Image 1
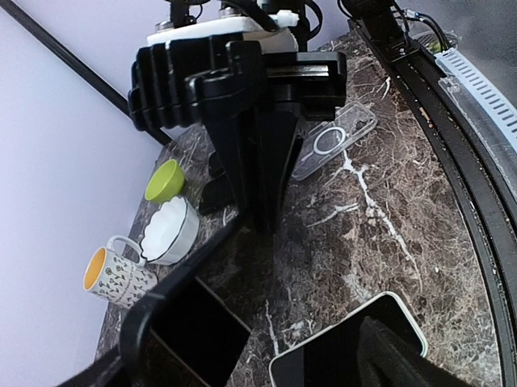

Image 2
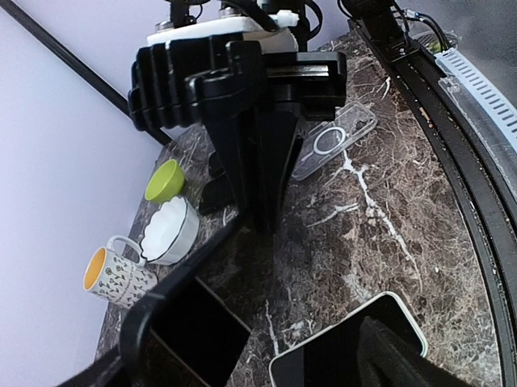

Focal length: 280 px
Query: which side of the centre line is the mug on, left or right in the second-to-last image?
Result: Left.
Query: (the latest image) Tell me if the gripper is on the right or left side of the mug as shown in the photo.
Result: Right.
